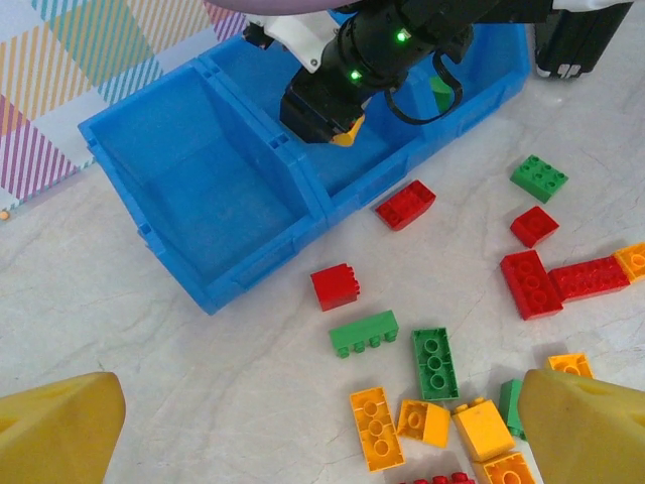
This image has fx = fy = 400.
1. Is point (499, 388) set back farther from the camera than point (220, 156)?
No.
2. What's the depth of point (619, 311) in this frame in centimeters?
Around 38.1 cm.
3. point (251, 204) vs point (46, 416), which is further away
Point (251, 204).
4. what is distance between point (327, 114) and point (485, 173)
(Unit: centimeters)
Around 23.3 cm.
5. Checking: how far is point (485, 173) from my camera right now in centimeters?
Around 46.8 cm.
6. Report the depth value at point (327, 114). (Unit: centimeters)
Around 33.8 cm.
